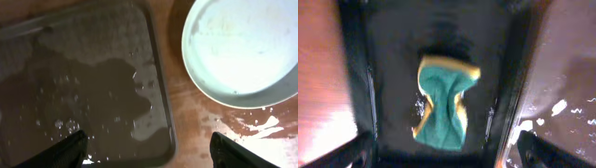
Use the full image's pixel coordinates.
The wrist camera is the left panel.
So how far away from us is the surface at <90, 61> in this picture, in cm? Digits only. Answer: 27.0
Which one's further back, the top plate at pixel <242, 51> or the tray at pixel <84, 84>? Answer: tray
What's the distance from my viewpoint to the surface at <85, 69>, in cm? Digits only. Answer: 27.4
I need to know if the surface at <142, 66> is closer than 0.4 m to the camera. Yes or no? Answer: Yes
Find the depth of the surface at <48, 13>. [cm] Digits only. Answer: 26.5
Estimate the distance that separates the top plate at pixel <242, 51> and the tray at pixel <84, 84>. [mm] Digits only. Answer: 272
